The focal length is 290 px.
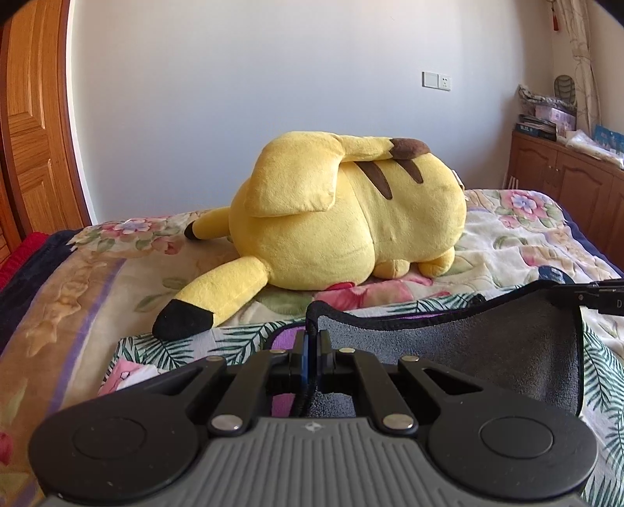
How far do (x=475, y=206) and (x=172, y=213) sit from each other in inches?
55.34

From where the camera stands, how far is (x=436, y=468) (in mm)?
44

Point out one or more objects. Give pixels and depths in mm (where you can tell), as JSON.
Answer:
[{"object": "towel", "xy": [468, 347], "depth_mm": 185}, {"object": "pink tissue pack", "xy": [125, 376]}, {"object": "large yellow plush toy", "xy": [343, 218], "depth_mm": 396}]

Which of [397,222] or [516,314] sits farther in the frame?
[397,222]

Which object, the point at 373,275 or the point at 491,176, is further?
the point at 491,176

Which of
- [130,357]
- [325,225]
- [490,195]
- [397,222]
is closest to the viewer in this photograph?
[130,357]

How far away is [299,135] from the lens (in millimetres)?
382

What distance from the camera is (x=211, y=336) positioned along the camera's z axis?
0.322m

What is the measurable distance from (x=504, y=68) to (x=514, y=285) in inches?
62.78

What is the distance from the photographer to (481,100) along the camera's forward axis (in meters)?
1.238

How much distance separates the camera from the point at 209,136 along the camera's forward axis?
1233mm

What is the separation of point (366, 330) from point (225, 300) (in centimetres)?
21.2

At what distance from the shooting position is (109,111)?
1.039m

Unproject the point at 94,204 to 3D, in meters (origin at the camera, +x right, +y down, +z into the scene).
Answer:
(-1.266, -0.377, 1.289)

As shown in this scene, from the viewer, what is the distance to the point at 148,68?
976 mm

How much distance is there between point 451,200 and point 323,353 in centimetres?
40.0

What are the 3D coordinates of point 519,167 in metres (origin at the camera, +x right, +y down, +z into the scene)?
(1.254, -0.627, 1.369)

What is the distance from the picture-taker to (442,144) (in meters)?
1.380
